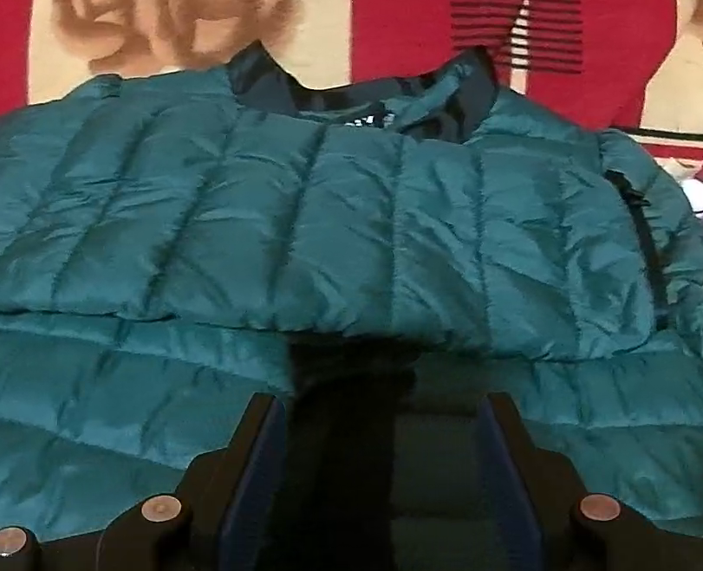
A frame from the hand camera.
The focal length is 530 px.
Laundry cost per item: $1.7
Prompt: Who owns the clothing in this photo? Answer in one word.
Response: Unknown

Prompt: Between the point at x=436, y=110 and the green jacket near x=228, y=226, how far is it, in inches?
Response: 6.4 inches

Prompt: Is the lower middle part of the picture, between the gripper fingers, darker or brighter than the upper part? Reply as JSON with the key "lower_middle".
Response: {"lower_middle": "darker"}

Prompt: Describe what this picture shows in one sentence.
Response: A teal quilted puffer jacket lies partly folded on a red and cream patterned fabric, with the two dark fingers of a gripper in front of it.

Prompt: Judge whether the point at x=447, y=402 lies more than 4 inches away from the camera.
Response: yes

Prompt: What is the depth value of the green jacket near x=228, y=226, in inches?
Response: 9.5 inches

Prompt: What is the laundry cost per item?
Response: The laundry cost is $1.7 per item.

